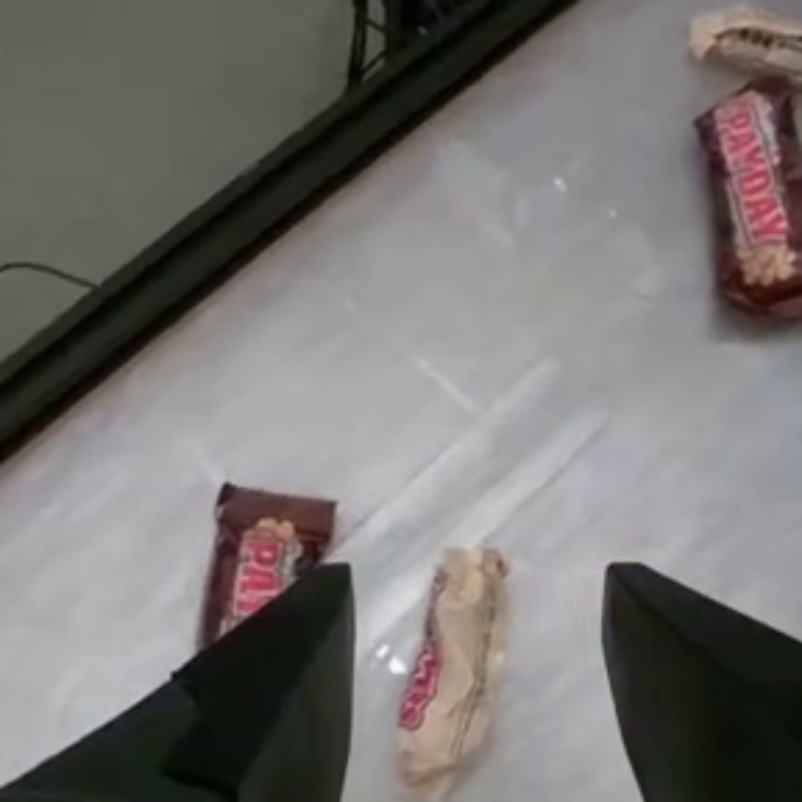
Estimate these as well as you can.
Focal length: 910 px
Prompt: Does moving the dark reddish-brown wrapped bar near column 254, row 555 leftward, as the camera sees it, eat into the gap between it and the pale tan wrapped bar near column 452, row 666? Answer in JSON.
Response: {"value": "no"}

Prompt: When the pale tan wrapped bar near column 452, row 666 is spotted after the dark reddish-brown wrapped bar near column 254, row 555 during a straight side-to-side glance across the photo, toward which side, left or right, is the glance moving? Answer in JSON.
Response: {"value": "right"}

